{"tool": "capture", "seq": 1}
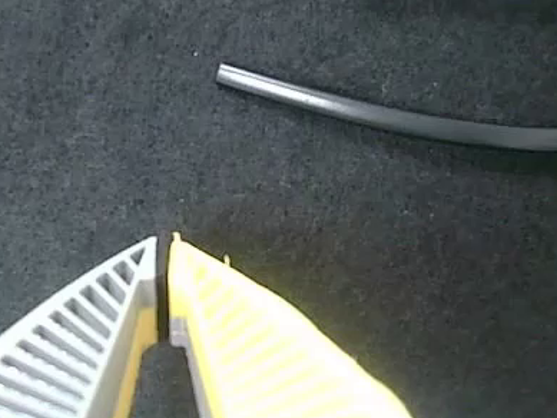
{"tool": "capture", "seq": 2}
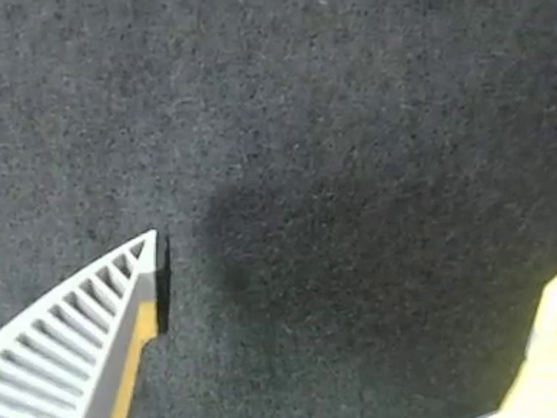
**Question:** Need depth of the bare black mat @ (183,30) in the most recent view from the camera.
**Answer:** about 13.4 centimetres

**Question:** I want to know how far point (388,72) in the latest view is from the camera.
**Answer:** about 13.0 centimetres

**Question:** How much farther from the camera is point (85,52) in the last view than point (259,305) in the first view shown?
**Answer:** 3.0 centimetres

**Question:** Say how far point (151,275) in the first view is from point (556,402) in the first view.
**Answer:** about 8.9 centimetres

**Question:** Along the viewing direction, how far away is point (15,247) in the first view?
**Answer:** about 13.7 centimetres

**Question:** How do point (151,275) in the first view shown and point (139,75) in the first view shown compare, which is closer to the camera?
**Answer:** point (151,275) in the first view shown

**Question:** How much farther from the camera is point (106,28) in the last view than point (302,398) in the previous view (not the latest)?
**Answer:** 4.6 centimetres

